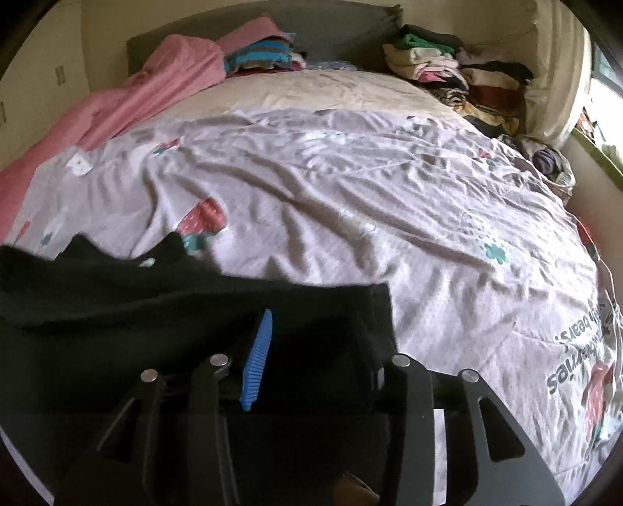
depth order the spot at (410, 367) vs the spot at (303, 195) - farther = the spot at (303, 195)
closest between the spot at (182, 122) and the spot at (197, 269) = the spot at (197, 269)
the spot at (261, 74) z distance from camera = 1028mm
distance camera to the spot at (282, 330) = 120mm
